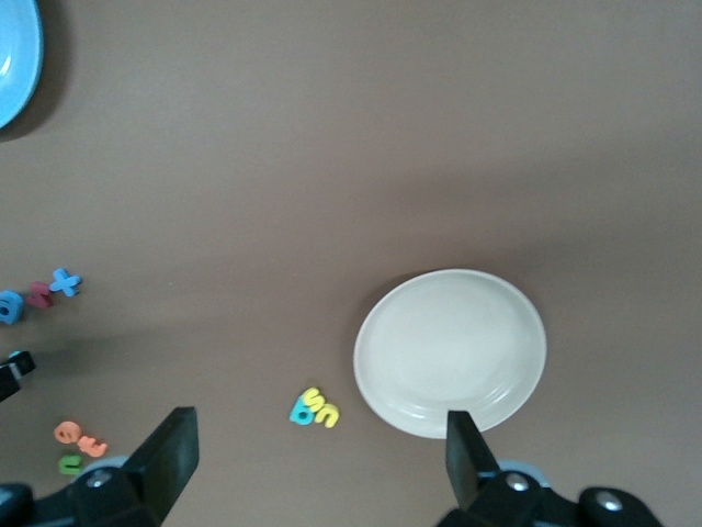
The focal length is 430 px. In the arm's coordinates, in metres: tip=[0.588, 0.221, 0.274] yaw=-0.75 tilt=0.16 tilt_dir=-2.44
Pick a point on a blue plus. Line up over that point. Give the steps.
Blue plus: at (67, 282)
Where the gripper would land: (345, 249)
Offset right in the image ≈ -0.290 m
Offset up in the image ≈ -0.032 m
Image right, in the arm's axes = (cos(yaw), sin(yaw)) = (cos(-0.75), sin(-0.75)) = (0.732, -0.682)
Image up, in the arm's axes = (-sin(yaw), cos(yaw)) = (0.682, 0.732)
Move = offset right × image right + offset up × image up = -0.290 × (0.732, -0.682) + (-0.032) × (0.682, 0.732) = (-0.234, 0.174) m
Target = tip + move = (0.588, 0.221) + (-0.234, 0.174) = (0.354, 0.395) m
Length of the move = √((-0.234)² + 0.174²) = 0.292 m
Already lined up (within 0.02 m)? 0.292 ≥ 0.02, so no
